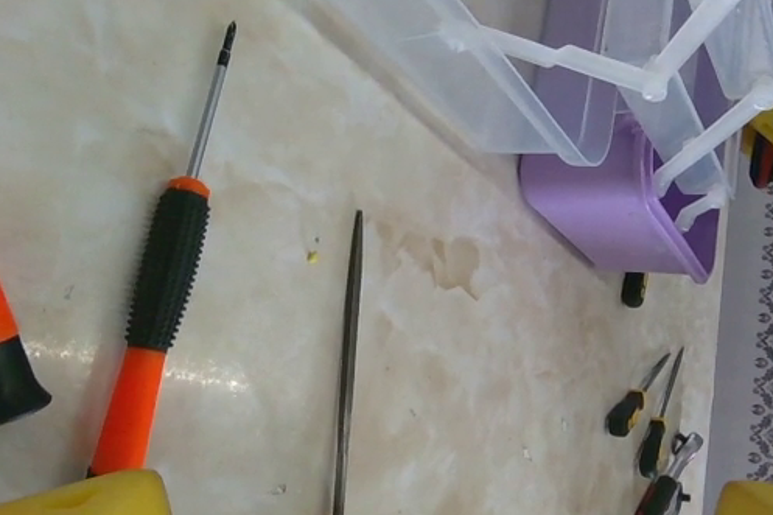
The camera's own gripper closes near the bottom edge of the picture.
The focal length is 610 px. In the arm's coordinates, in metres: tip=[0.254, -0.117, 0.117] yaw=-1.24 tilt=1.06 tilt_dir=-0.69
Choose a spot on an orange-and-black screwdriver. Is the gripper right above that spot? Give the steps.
Orange-and-black screwdriver: at (157, 324)
Where the gripper would land: (115, 427)
Gap right in the picture ≈ 0.011 m
Gap up in the picture ≈ 0.025 m
Picture right, in the arm's axes = (cos(yaw), sin(yaw)) = (cos(-1.24), sin(-1.24)) = (0.325, -0.946)
Picture up, in the arm's axes = (-sin(yaw), cos(yaw)) = (0.946, 0.325)
Move = gap right · picture right + gap up · picture up = 0.011 · (0.325, -0.946) + 0.025 · (0.946, 0.325) = (0.027, -0.002) m
New position = tip + move = (0.254, -0.117) + (0.027, -0.002) = (0.281, -0.119) m
Length of the move = √(0.027² + (-0.002)²) = 0.027 m
Lined up (within 0.02 m)? 0.027 ≥ 0.02, so no
